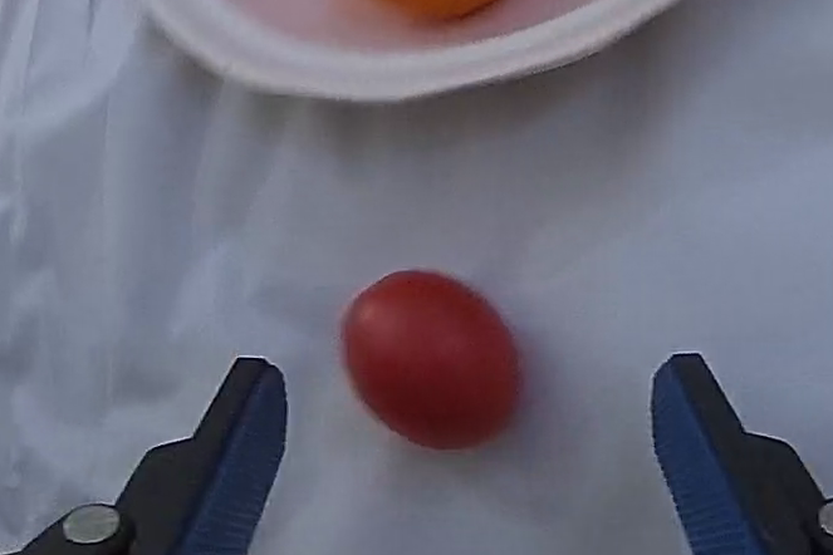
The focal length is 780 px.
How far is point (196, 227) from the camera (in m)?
0.18
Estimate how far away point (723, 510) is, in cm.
8.3
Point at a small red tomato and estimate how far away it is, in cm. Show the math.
Pixel: (431, 357)
Edge pixels: (379, 281), (487, 442)
Size in the image = √((487 − 379)² + (442 − 281)²) = 194 px
True size ≈ 3.7 cm
Depth = focal length × true size ÷ size in the image = 780 × 3.7 ÷ 194 = 14.9 cm
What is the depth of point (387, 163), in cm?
17.2
